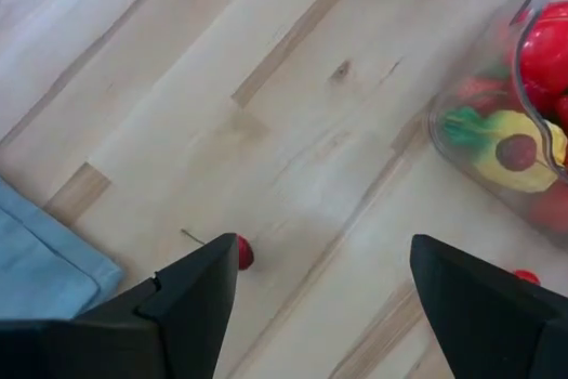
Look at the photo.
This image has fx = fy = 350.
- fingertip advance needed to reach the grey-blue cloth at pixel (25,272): 8.6 cm.
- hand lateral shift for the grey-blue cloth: 17.7 cm left.
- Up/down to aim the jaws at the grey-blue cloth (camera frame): Down.
